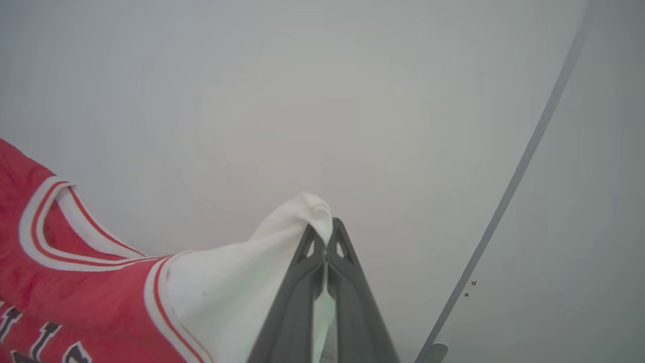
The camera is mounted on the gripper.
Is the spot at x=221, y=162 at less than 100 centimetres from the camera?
Yes.
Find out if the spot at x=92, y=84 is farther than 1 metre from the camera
No.
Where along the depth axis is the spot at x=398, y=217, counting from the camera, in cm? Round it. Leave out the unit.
46
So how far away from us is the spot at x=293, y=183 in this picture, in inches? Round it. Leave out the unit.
18
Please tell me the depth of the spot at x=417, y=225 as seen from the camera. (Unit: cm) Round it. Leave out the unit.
46
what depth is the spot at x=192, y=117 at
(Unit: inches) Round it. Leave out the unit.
17
